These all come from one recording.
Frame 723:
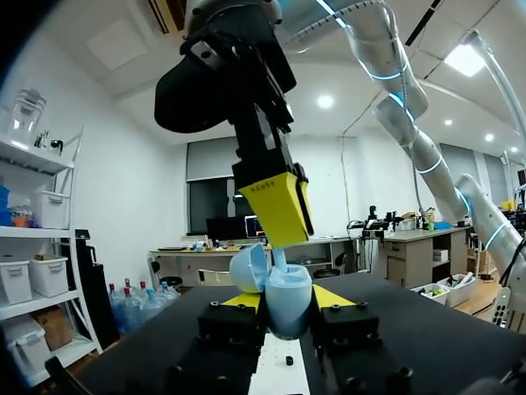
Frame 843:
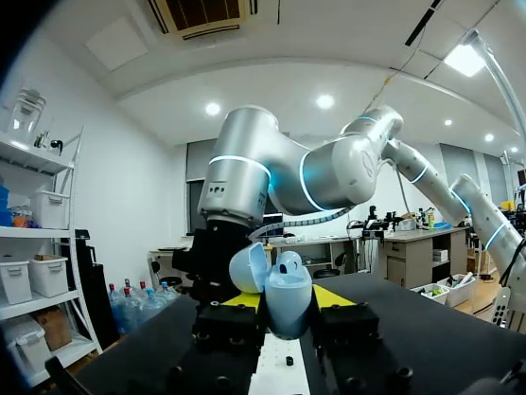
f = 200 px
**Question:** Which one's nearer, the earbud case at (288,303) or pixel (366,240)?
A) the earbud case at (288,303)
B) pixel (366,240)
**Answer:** A

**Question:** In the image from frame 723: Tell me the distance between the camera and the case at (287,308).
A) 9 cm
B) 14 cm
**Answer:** A

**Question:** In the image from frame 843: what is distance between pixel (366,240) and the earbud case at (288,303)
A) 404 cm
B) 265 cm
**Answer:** B

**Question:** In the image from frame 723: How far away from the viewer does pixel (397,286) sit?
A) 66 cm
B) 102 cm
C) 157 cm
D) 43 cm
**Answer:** D

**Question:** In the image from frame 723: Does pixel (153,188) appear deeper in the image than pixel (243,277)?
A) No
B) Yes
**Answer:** B

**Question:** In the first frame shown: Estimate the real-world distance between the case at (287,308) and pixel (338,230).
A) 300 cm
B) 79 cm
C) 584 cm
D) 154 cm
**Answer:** A

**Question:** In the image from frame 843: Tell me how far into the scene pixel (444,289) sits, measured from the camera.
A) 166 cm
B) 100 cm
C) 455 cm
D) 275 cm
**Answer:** B

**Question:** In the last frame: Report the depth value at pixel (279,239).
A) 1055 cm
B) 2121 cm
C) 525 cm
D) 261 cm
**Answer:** D

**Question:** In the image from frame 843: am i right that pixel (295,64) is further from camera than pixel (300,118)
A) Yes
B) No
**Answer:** B

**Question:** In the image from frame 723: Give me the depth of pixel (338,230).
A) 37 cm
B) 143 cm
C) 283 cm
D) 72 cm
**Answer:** C

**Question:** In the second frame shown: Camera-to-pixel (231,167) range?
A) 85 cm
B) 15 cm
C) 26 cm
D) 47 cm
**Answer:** C

